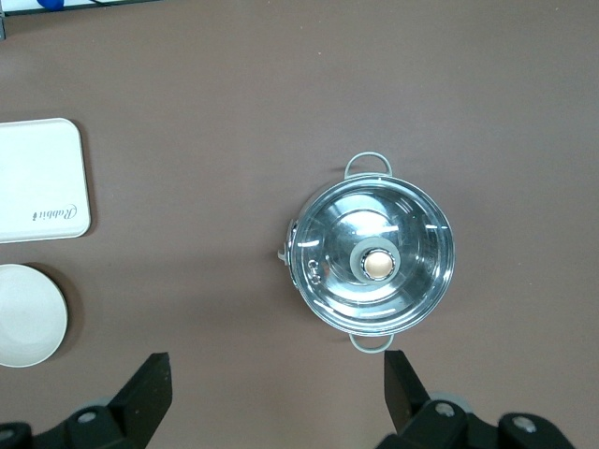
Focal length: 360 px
Operator: What's the straight-line gap from fingertip to the pot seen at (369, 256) in mm? Format: JSON
Robot: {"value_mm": 341}
